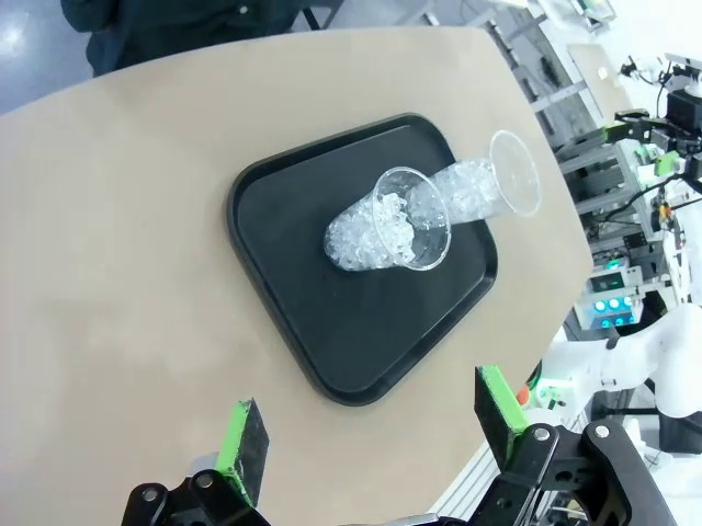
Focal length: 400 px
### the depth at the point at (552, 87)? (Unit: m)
2.956 m

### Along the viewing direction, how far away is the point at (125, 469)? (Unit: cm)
26.4 cm

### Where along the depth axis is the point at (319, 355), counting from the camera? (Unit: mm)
385 mm

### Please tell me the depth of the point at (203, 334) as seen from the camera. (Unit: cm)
32.7 cm

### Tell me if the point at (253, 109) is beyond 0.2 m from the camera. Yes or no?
yes

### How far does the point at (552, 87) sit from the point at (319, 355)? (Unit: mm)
3573 mm

